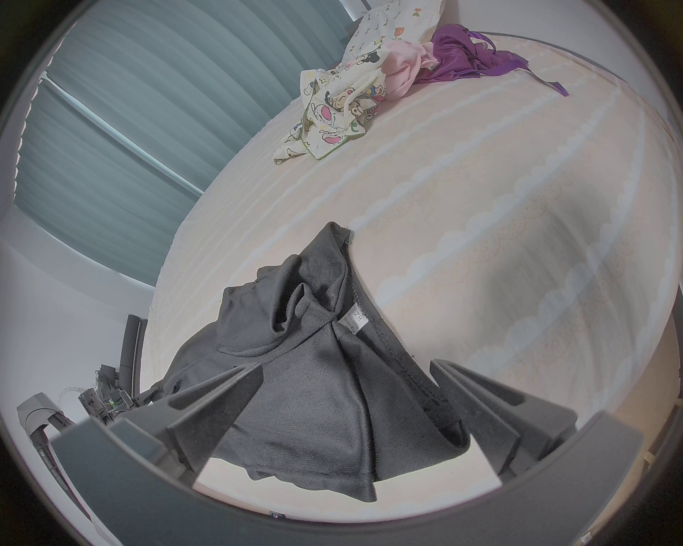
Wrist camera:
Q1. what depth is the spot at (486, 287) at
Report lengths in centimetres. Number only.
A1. 10.1

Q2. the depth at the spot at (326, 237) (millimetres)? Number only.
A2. 170

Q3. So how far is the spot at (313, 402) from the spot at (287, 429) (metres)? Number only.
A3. 0.038

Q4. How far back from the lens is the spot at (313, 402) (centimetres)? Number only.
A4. 11.9

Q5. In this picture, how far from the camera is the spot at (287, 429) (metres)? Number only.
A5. 0.119

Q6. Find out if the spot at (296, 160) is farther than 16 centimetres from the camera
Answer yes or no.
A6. Yes

